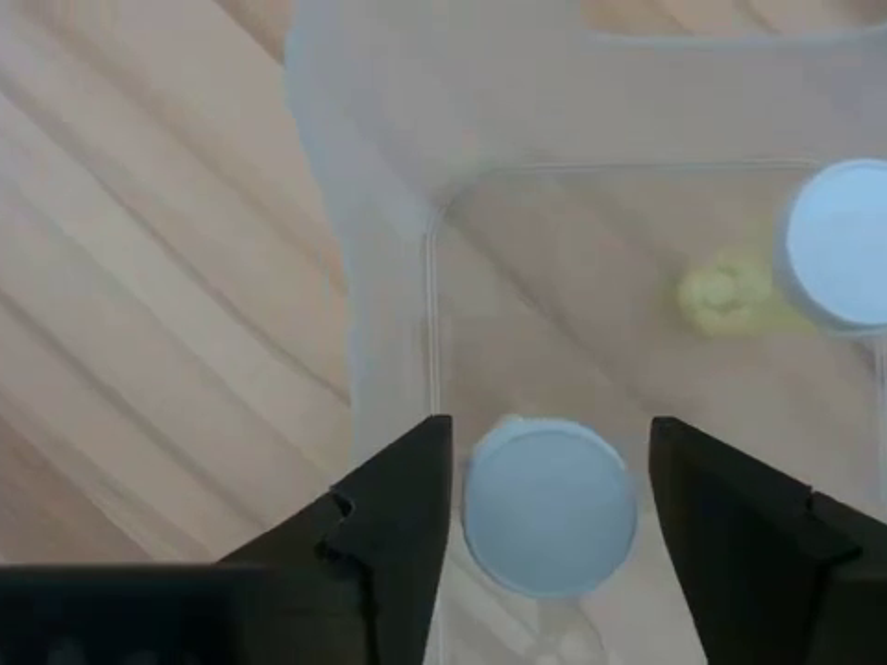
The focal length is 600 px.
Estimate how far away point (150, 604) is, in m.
0.034
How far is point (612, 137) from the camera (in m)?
0.161
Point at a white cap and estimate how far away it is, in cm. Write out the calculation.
Position in the image: (549, 508)
Edge pixels: (549, 420), (549, 597)
Apparent span = 597 − 420 = 177 px
Real span ≈ 2.6 cm
Distance = focal length × real span ÷ apparent span = 600 × 2.6 ÷ 177 = 8.8 cm
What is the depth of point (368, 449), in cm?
15.7
